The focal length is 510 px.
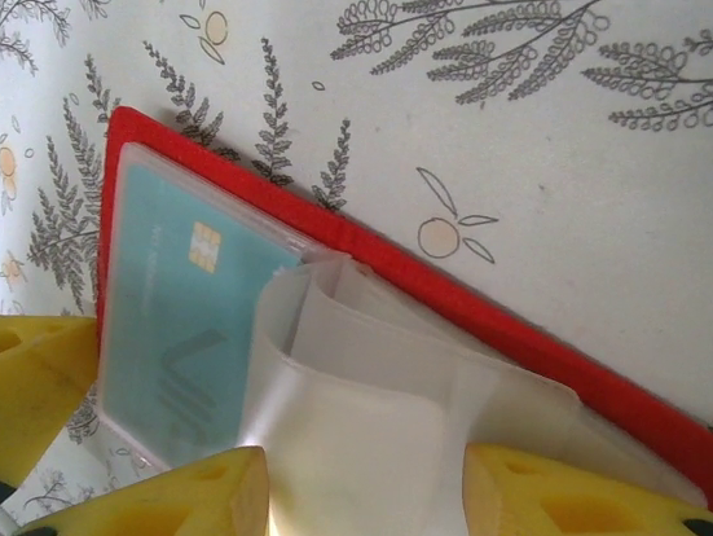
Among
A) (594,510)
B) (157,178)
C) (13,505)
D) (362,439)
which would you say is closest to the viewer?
(594,510)

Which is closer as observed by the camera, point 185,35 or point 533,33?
point 533,33

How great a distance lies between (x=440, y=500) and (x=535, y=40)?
3.31 inches

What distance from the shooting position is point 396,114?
9.7cm

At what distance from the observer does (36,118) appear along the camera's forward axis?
0.571ft

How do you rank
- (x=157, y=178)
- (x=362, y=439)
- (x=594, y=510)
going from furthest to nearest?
1. (x=157, y=178)
2. (x=362, y=439)
3. (x=594, y=510)

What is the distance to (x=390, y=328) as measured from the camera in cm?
9.6

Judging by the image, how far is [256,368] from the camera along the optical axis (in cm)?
11.2

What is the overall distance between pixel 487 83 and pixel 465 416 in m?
0.06

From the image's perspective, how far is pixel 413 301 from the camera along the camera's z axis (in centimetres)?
9.9

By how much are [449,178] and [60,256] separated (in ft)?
0.51

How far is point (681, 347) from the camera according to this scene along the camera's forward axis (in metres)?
0.08

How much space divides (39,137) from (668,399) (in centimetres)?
19.8

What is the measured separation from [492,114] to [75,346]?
144 millimetres

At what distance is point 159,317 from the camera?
0.440 feet

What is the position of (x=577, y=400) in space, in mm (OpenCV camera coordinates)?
(37, 22, 84)

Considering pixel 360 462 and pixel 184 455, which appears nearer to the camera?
pixel 360 462

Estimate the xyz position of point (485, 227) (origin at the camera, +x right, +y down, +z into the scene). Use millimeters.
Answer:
(23, -7, 91)

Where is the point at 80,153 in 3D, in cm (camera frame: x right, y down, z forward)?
(-8.9, -3.7, 16.2)

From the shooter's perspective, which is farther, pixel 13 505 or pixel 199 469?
pixel 13 505

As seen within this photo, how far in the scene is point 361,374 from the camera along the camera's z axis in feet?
0.33

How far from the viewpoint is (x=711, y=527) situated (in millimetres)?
60
